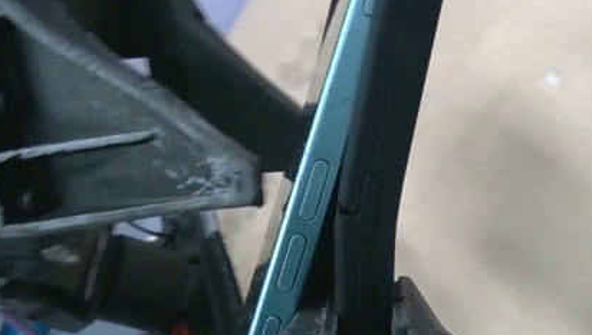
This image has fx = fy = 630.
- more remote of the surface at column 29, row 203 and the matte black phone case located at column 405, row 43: the surface at column 29, row 203
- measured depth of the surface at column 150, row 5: 9.9 inches
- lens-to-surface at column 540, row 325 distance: 8.7 inches
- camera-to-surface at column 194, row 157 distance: 7.0 inches
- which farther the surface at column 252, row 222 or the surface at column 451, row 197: the surface at column 252, row 222
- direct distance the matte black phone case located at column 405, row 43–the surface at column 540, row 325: 6.1 inches
